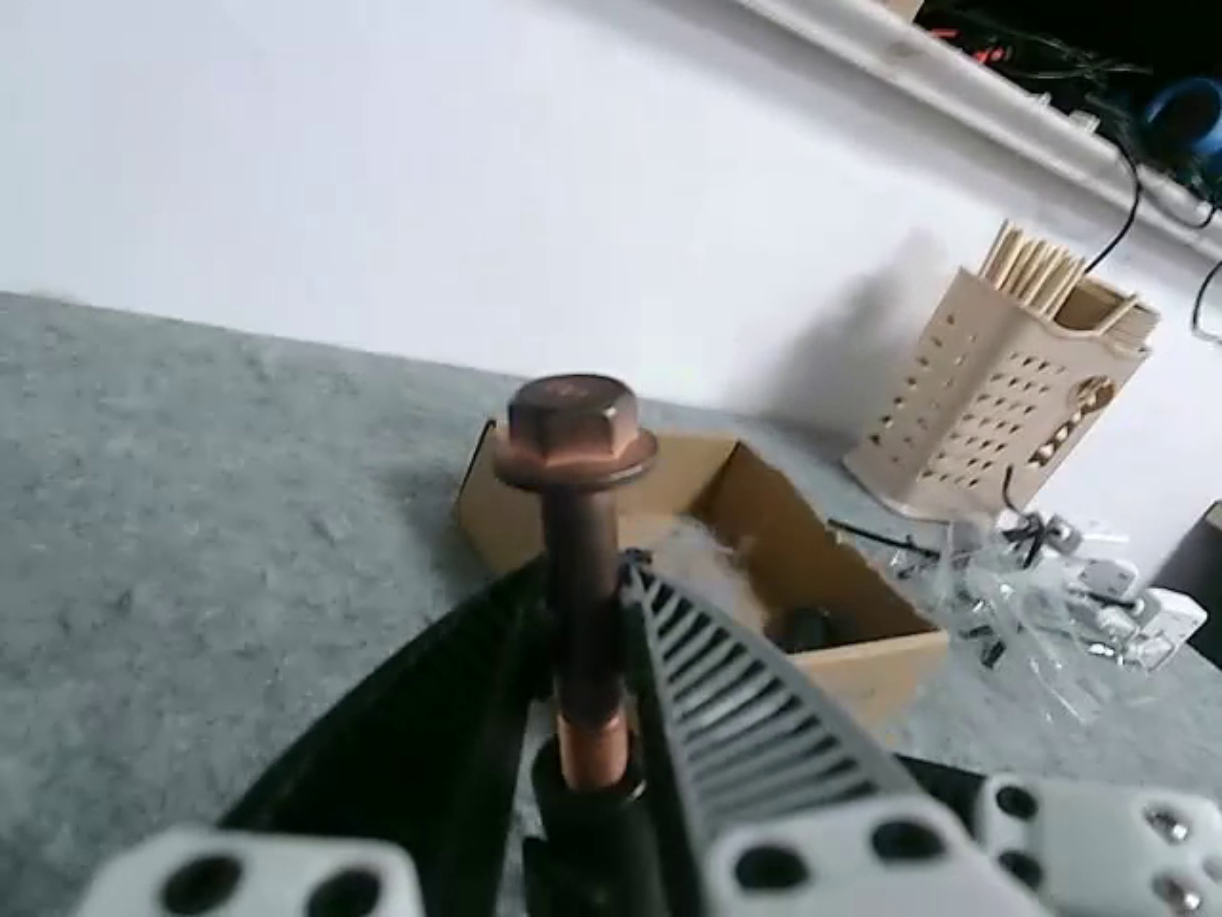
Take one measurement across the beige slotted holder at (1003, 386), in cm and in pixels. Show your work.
Actual size: about 12.9 cm
Edge pixels: (919, 346), (1075, 442)
Size in the image = sqrt((1075 - 919)^2 + (442 - 346)^2) = 183 px
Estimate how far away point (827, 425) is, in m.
0.695
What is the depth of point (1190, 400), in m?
0.828
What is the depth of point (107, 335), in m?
0.398
